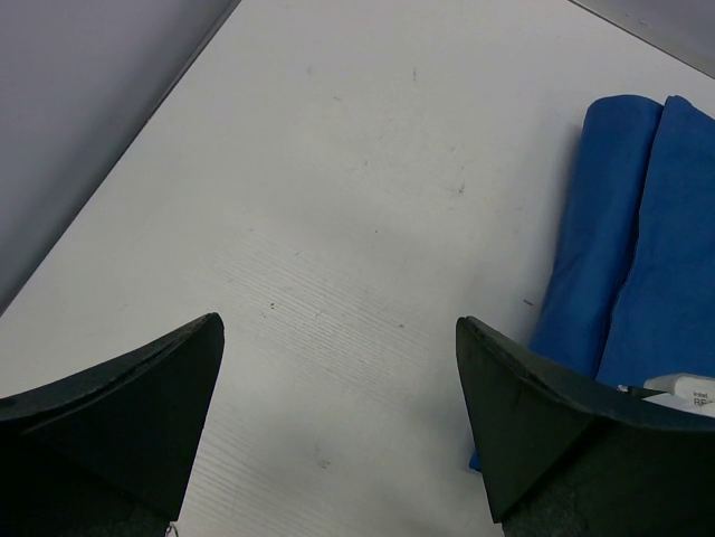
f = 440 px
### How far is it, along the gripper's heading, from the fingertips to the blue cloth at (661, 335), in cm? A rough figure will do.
~10 centimeters

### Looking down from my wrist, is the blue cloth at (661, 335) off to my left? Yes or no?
no

